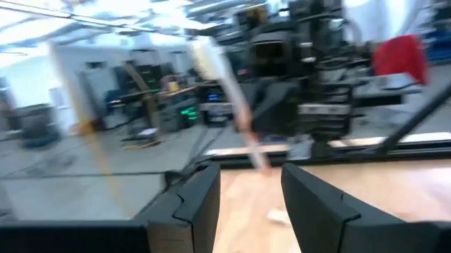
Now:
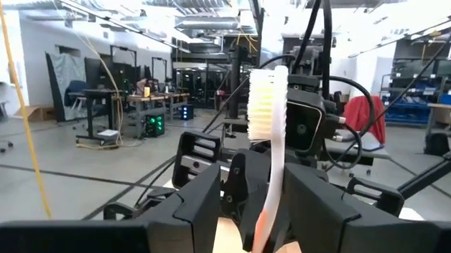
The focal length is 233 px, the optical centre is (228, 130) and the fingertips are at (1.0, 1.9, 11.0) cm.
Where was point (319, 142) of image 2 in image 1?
[300, 69]
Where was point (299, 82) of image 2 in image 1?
[277, 28]
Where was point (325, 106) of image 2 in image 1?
[292, 39]
